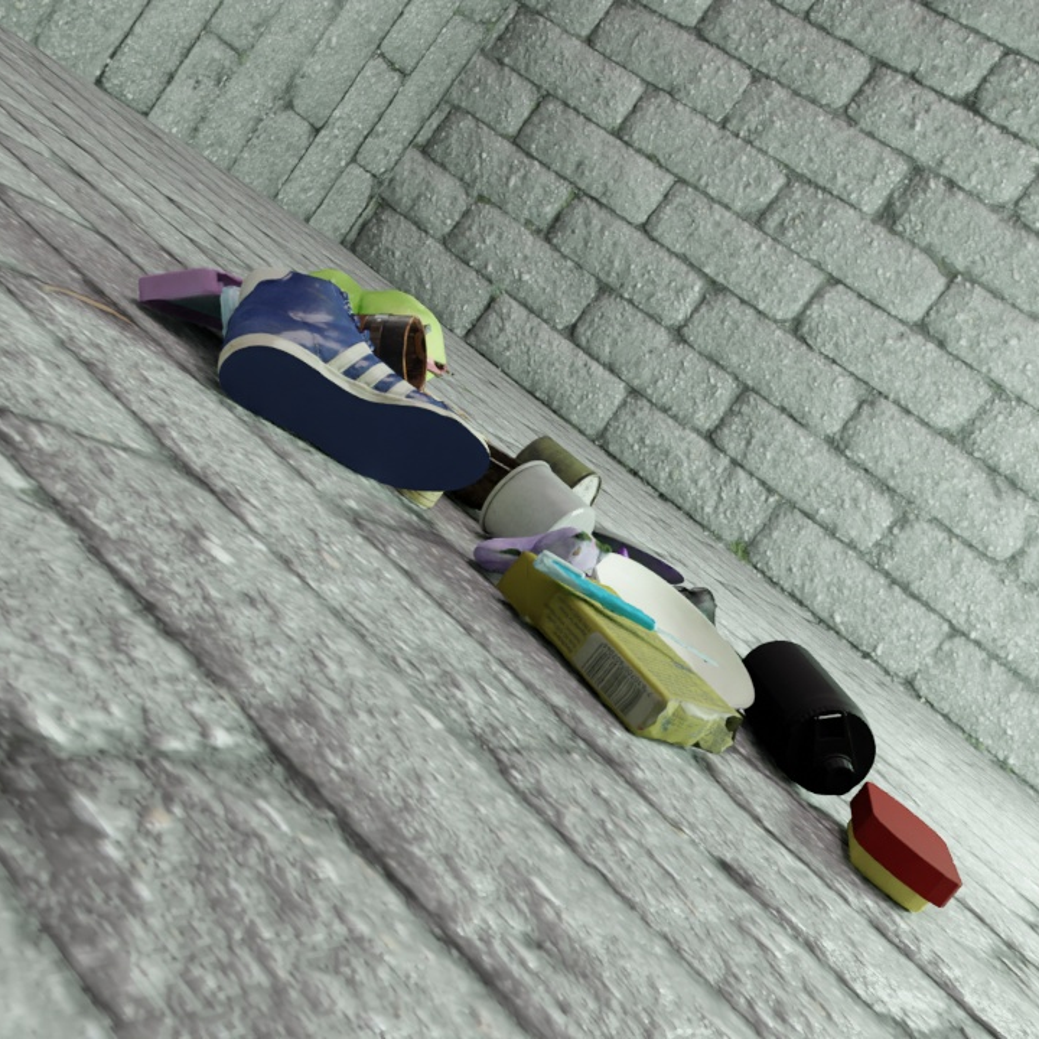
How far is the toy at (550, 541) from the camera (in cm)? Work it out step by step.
Edges: (472, 550), (600, 552)
Physical size parallel to the image plane ≈ 10.2 cm
Size in the image = √((600 - 472)² + (552 - 550)²) = 128 px
Focal length ≈ 1320 px
Distance from the camera = focal length · physical size / size in the image = 1320 · 10.2 / 128 = 105.2 cm
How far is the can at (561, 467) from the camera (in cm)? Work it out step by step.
Edges: (525, 445), (600, 489)
Physical size parallel to the image plane ≈ 9.3 cm
Size in the image = √((600 - 525)² + (489 - 445)²) = 87 px
Distance from the camera = focal length · physical size / size in the image = 1320 · 9.3 / 87 = 141.1 cm
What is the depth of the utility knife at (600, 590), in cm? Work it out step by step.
Edges: (536, 554), (712, 664)
Physical size parallel to the image plane ≈ 15.2 cm
Size in the image = √((712 - 536)² + (664 - 554)²) = 208 px
Distance from the camera = focal length · physical size / size in the image = 1320 · 15.2 / 208 = 96.5 cm
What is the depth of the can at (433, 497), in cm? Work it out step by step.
Edges: (476, 429), (412, 504)
Physical size parallel to the image plane ≈ 8.3 cm
Size in the image = √((476 - 412)² + (504 - 429)²) = 99 px
Distance from the camera = focal length · physical size / size in the image = 1320 · 8.3 / 99 = 110.7 cm
